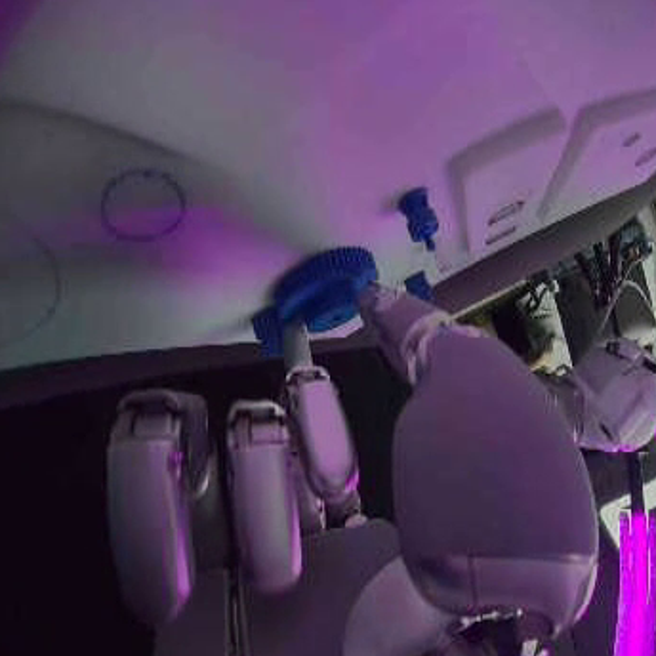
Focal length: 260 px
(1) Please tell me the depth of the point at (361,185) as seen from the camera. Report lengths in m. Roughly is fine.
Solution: 0.09 m
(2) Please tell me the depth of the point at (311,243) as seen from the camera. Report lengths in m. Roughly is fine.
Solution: 0.11 m
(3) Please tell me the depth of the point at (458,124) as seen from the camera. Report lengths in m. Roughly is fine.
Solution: 0.07 m
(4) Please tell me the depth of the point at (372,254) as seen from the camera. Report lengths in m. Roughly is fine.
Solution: 0.15 m
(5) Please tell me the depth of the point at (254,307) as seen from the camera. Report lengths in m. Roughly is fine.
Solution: 0.15 m
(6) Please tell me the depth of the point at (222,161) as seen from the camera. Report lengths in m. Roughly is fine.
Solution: 0.06 m
